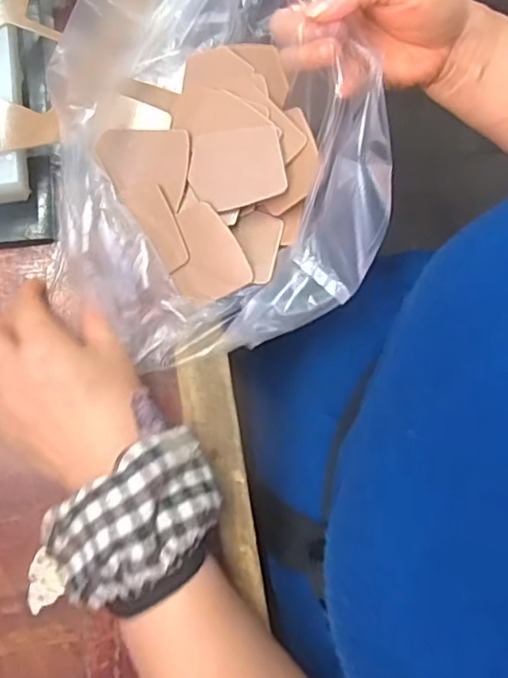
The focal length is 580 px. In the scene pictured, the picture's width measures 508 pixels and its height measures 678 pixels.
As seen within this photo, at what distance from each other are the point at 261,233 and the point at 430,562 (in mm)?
199

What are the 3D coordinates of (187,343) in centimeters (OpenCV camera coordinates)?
(-4.4, -0.3, 37.7)

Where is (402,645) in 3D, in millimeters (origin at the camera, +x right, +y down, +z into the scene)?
(40, 83, 214)

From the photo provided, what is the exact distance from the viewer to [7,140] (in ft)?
1.125

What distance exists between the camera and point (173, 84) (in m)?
0.365

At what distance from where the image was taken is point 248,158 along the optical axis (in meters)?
0.343

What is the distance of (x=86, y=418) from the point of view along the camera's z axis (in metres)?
0.318

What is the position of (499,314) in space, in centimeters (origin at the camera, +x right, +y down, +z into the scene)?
(8.8, -1.5, 23.7)

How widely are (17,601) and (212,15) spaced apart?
1.227ft

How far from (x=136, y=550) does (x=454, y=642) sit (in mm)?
140

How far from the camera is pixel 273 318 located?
351 mm

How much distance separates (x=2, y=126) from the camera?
1.119 ft

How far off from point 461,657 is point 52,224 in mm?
312

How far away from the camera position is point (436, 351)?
248mm

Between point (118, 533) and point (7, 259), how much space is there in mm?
197

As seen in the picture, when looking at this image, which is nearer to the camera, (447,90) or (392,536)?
(392,536)

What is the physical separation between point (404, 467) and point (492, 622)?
0.048 metres

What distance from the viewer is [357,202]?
0.322 meters

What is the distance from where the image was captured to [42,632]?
1.239ft
